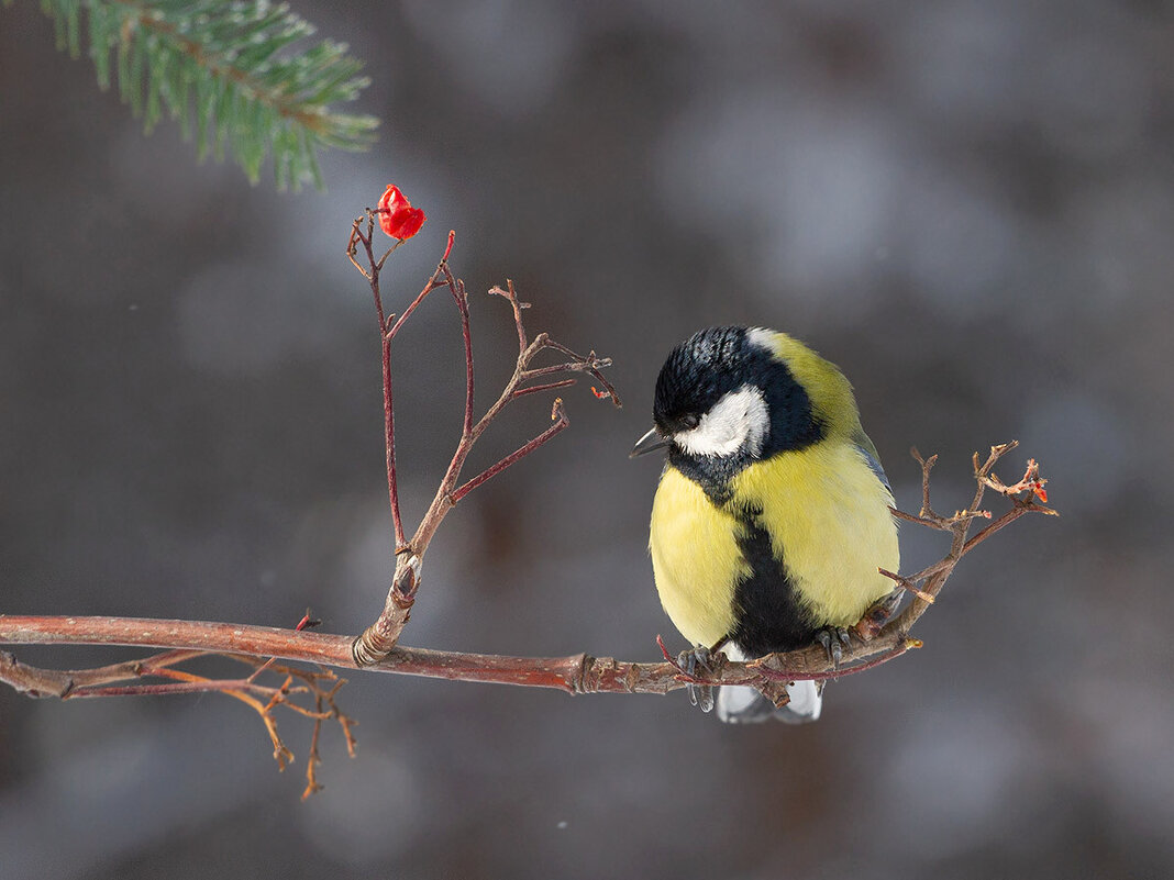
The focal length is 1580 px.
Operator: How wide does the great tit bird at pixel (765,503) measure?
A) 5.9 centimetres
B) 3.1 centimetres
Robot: A
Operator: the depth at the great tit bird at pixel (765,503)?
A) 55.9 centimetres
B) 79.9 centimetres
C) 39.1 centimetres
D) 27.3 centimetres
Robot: C
